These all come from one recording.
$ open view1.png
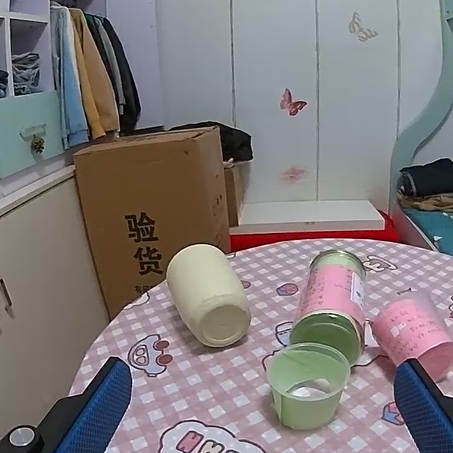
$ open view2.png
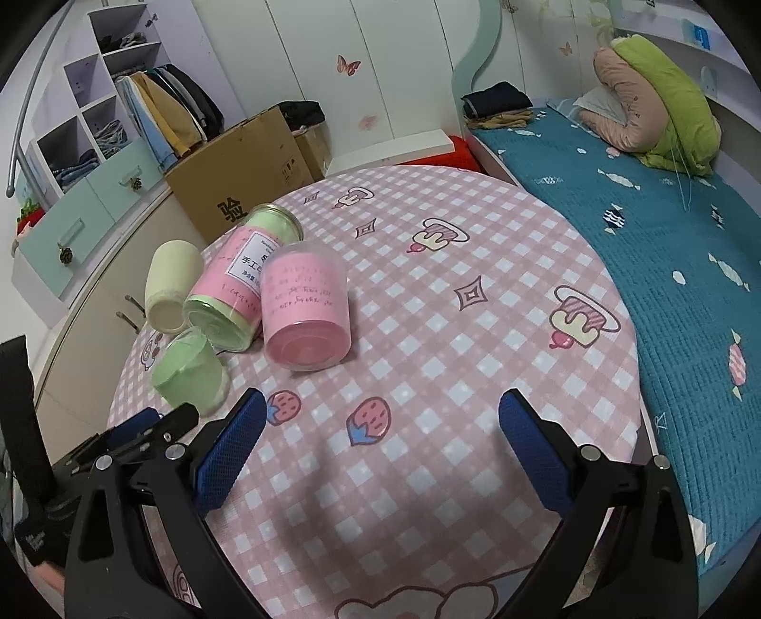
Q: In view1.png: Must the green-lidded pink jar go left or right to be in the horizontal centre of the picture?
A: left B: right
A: A
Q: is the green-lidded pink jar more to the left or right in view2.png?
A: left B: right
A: A
